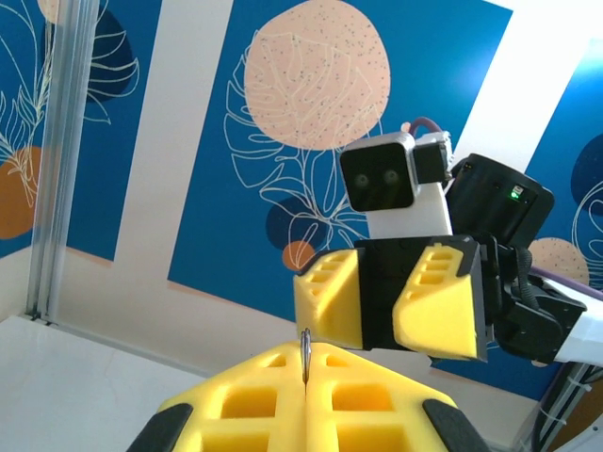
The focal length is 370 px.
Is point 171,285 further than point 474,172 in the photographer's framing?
Yes

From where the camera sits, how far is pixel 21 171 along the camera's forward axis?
0.603m

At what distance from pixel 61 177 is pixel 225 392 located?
0.740 metres

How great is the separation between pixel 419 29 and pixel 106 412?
2.489ft

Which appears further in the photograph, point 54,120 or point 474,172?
point 54,120

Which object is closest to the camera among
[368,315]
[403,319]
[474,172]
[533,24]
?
[403,319]

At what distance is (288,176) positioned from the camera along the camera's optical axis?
0.648m

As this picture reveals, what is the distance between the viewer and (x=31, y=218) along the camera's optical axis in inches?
25.96

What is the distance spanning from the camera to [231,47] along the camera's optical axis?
600 millimetres

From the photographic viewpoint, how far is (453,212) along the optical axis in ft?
0.899

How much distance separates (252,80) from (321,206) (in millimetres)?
241

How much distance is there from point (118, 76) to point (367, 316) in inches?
24.24

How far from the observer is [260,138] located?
63.5 centimetres

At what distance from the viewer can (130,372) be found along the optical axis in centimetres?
64.2

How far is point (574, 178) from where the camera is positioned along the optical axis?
0.610 meters

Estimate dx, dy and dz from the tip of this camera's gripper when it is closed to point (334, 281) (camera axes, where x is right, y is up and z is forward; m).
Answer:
(0.015, 0.006, 0.098)

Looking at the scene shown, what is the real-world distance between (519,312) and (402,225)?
12.0 centimetres

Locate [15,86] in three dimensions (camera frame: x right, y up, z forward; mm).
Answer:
(-424, 206, 543)

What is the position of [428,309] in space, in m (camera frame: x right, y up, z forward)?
(0.051, -0.034, 0.150)

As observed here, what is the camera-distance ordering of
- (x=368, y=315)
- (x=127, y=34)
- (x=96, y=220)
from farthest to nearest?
(x=96, y=220) > (x=127, y=34) > (x=368, y=315)

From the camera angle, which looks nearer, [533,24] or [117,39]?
[533,24]

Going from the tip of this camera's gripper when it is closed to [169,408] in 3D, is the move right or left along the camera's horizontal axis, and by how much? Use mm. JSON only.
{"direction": "left", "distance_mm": 25}

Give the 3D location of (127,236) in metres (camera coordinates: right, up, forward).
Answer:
(-0.332, -0.022, 0.703)

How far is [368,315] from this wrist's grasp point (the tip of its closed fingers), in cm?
14.4

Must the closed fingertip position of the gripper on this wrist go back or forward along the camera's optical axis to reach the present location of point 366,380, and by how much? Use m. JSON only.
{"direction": "back", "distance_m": 0.022}

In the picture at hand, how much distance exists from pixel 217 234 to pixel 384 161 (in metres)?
0.516

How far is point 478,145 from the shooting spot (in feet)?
1.997
